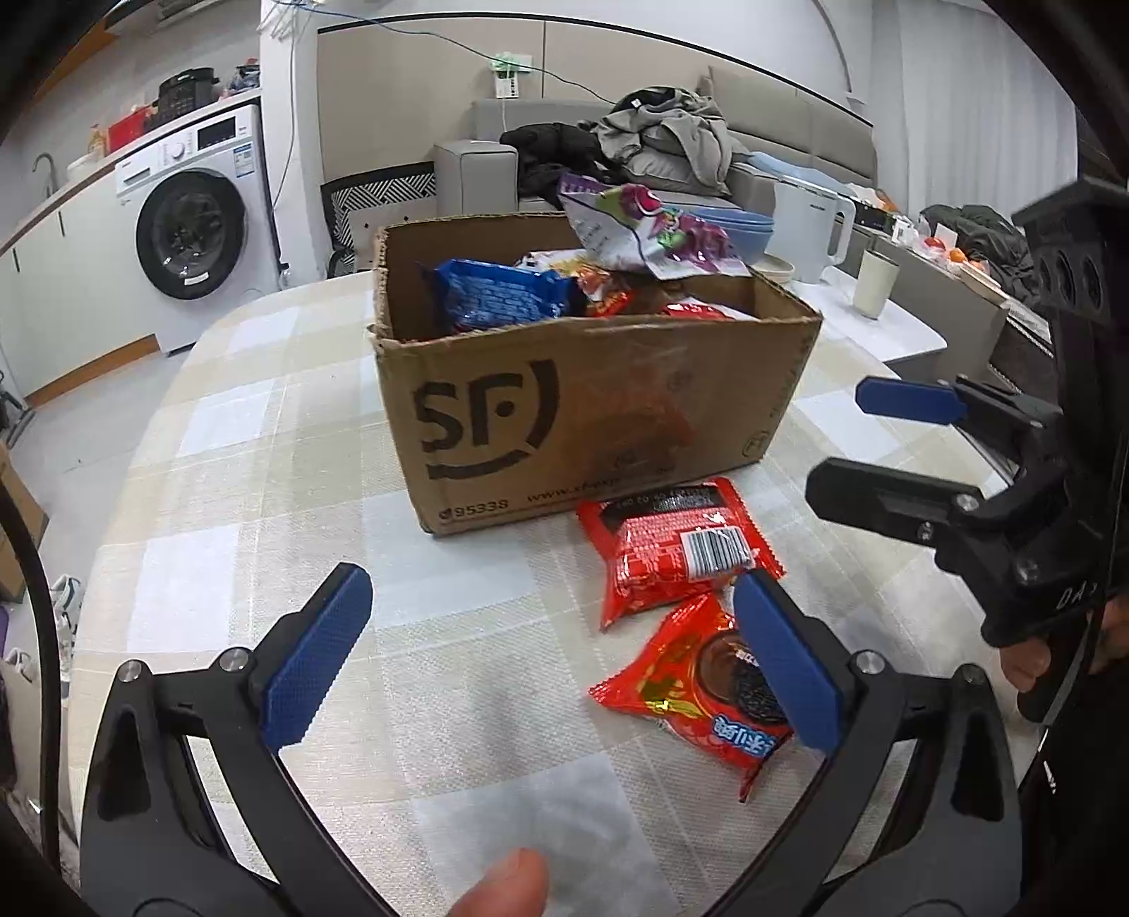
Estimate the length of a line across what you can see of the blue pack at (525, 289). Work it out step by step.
Physical size: about 6.8 cm
Opposite edges: (435, 297), (578, 285)
Size in pixels = sqrt((578 - 435)^2 + (297 - 285)^2) = 144 px
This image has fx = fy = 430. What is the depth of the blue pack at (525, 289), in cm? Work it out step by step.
Distance from the camera = focal length * physical size / size in pixels = 430 * 6.8 / 144 = 20.3 cm
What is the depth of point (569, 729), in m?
0.150
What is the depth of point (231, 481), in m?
0.255
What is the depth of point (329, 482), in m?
0.256
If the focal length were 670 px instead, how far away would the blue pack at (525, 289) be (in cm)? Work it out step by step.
Distance from the camera = focal length * physical size / size in pixels = 670 * 6.8 / 144 = 31.6 cm
